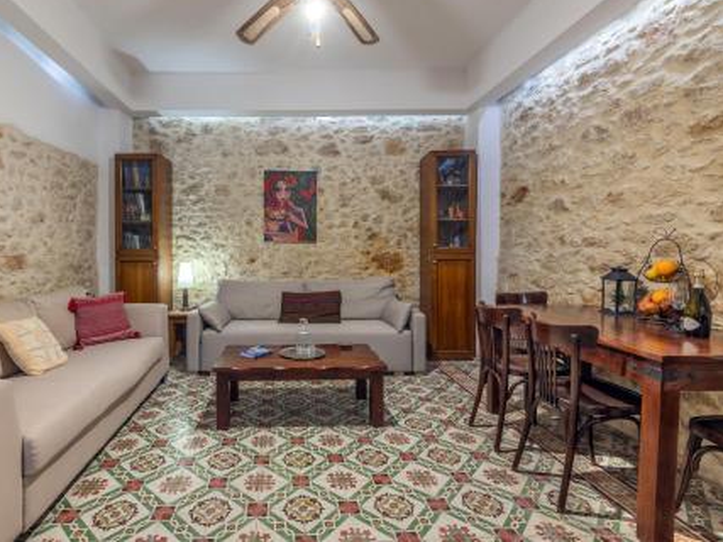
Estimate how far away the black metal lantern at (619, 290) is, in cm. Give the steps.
Edge pixels: (619, 266), (619, 315)
Physical size ≈ 29.9 cm
Size in pixels = 315 − 266 = 49 px
Focal length ≈ 450 px
Distance = focal length × physical size / size in pixels = 450 × 29.9 / 49 = 274.6 cm
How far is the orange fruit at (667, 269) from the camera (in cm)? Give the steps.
Edge pixels: (652, 267), (680, 267)
Physical size ≈ 14.9 cm
Size in pixels = 680 − 652 = 28 px
Distance = focal length × physical size / size in pixels = 450 × 14.9 / 28 = 239.5 cm
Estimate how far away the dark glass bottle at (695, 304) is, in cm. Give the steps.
Edge pixels: (700, 279), (694, 336)
Physical size ≈ 26.9 cm
Size in pixels = √((700 − 694)² + (336 − 279)²) = 57 px
Distance = focal length × physical size / size in pixels = 450 × 26.9 / 57 = 212.4 cm
